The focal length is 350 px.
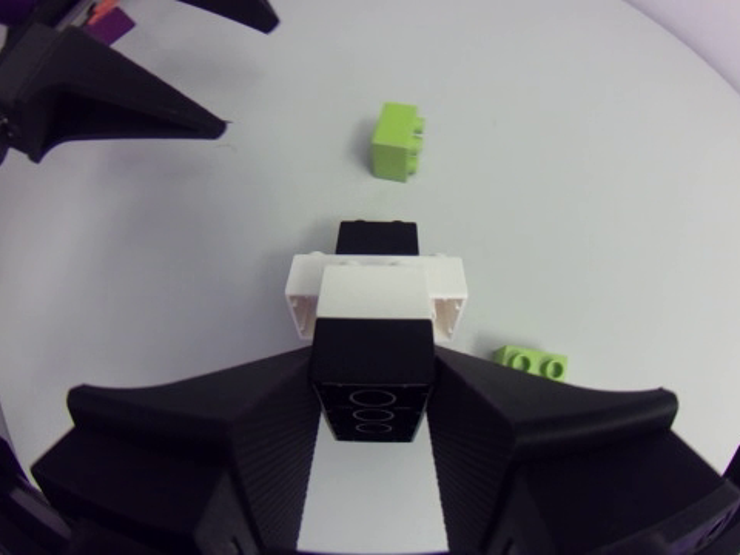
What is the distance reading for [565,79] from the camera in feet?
0.716

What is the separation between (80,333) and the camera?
17.5cm

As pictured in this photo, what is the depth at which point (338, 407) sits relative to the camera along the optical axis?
3.92 inches

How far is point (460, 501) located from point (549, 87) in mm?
273

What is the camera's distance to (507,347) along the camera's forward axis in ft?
0.460

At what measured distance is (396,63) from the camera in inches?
9.03

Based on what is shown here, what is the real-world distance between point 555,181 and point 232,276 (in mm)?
197

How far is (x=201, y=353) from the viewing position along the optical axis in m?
0.167

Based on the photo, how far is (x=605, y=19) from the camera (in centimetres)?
25.9

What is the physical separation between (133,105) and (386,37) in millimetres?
232

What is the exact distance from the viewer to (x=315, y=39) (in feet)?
0.815

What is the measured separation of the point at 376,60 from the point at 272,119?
93mm

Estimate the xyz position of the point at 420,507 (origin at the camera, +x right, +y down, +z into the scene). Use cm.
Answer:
(2.2, 10.7, 13.7)

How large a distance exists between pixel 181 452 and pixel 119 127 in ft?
0.390

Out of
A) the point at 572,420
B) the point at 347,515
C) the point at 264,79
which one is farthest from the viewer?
the point at 264,79

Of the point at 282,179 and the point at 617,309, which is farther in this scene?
the point at 282,179

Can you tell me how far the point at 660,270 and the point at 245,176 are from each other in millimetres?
267

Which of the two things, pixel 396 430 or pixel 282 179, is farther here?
pixel 282 179

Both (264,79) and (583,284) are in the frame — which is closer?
(583,284)

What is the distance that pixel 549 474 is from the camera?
0.121ft

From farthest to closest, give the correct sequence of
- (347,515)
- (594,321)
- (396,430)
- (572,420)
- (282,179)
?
1. (282,179)
2. (594,321)
3. (347,515)
4. (396,430)
5. (572,420)

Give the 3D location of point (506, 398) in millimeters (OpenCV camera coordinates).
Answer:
(23, 21, 54)

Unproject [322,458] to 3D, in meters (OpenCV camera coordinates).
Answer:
(-0.022, 0.085, 0.147)
